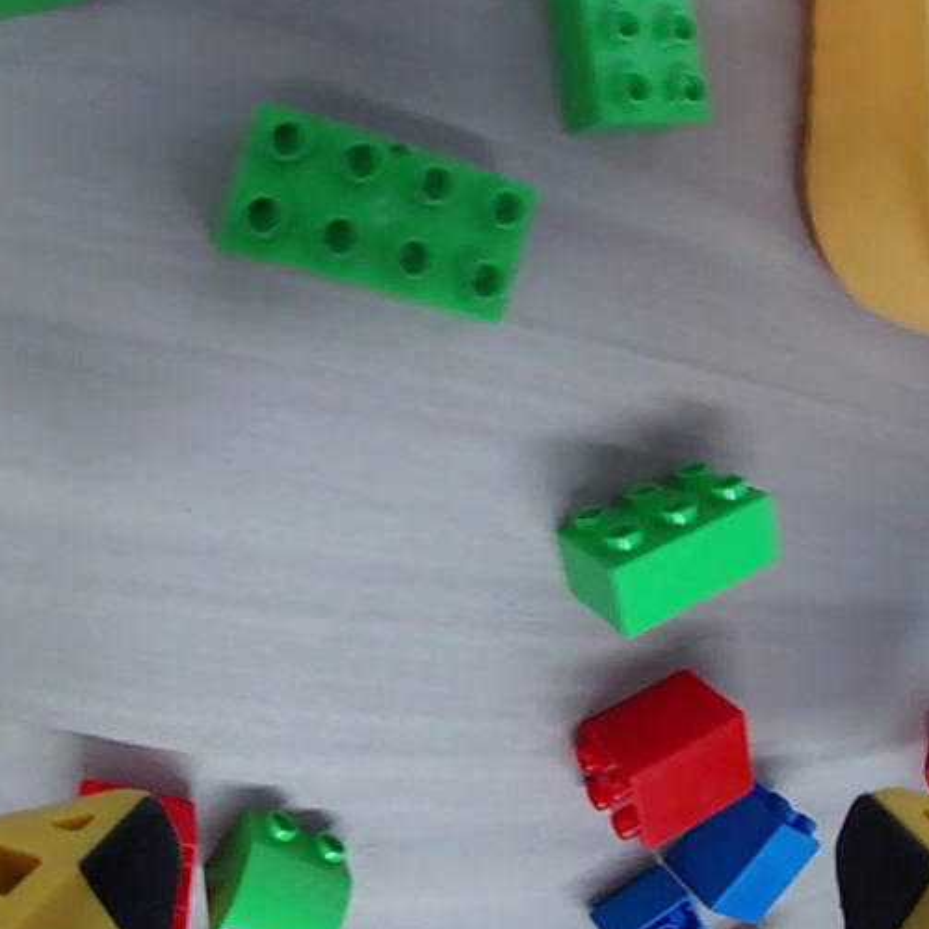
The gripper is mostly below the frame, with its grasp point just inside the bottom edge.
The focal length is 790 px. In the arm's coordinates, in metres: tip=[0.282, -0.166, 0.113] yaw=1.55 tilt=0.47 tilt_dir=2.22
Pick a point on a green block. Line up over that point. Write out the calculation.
Green block: at (667, 545)
Going straight down, the gripper lands at: (328, 605)
Offset right in the image ~ 0.074 m
Offset up in the image ~ 0.017 m
Image right, in the arm's axes = (cos(yaw), sin(yaw)) = (cos(1.55), sin(1.55)) = (0.021, 1.000)
Image up, in the arm's axes = (-sin(yaw), cos(yaw)) = (-1.000, 0.021)
Move = offset right * image right + offset up * image up = 0.074 * (0.021, 1.000) + 0.017 * (-1.000, 0.021) = (-0.015, 0.074) m
Goal = tip + move = (0.282, -0.166) + (-0.015, 0.074) = (0.267, -0.092) m
Distance to move = sqrt((-0.015)**2 + 0.074**2) = 0.076 m
Lined up already (within 0.02 m)? 0.076 >= 0.02, so no
